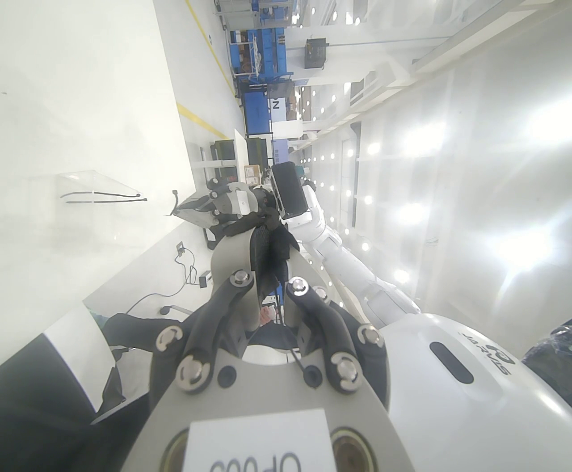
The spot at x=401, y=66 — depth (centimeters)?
427.8 cm

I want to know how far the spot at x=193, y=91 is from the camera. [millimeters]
2544 mm

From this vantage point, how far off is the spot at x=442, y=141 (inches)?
150.6 in

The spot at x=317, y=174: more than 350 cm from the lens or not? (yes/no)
yes

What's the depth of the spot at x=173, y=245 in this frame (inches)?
68.1 in

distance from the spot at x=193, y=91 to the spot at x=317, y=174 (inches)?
178.0 in

